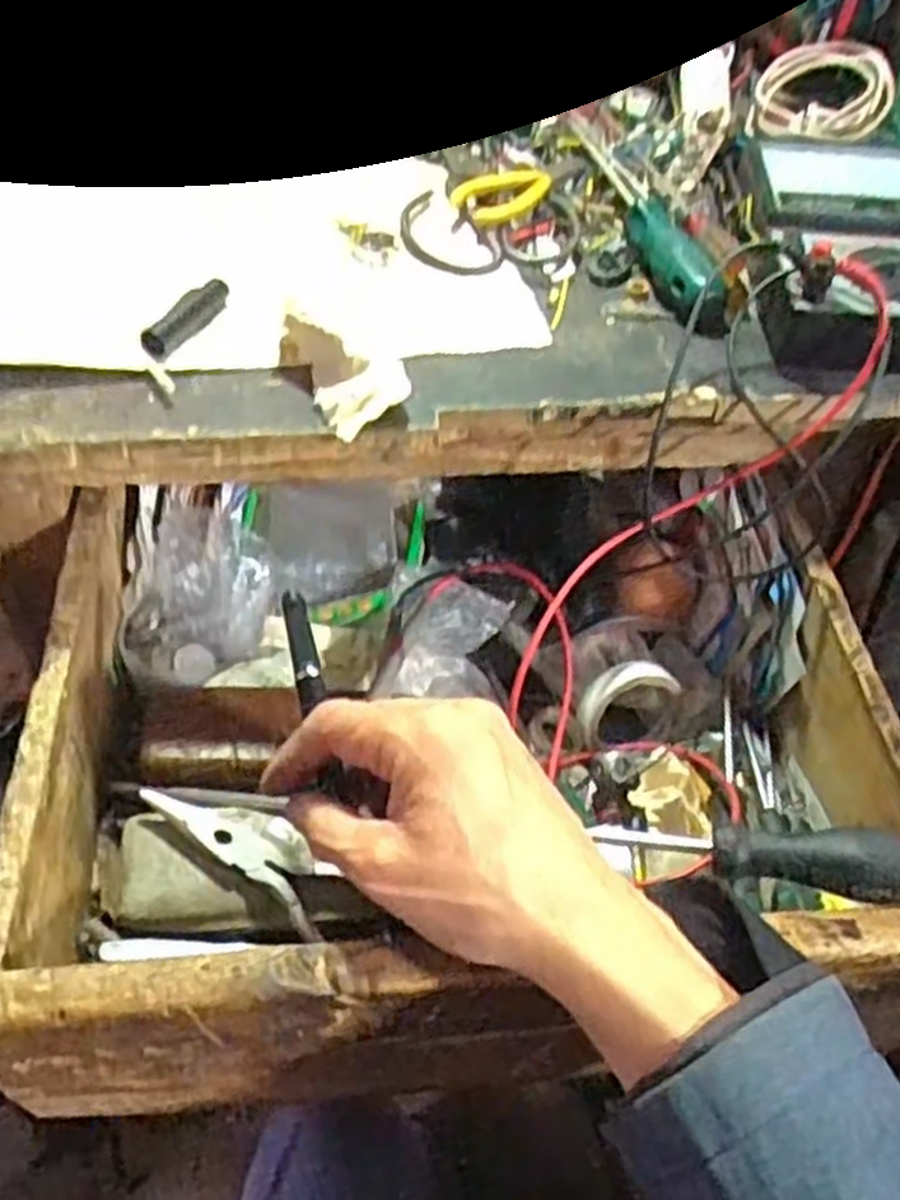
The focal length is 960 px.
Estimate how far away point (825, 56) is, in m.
0.615
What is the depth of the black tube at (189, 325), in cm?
46.9
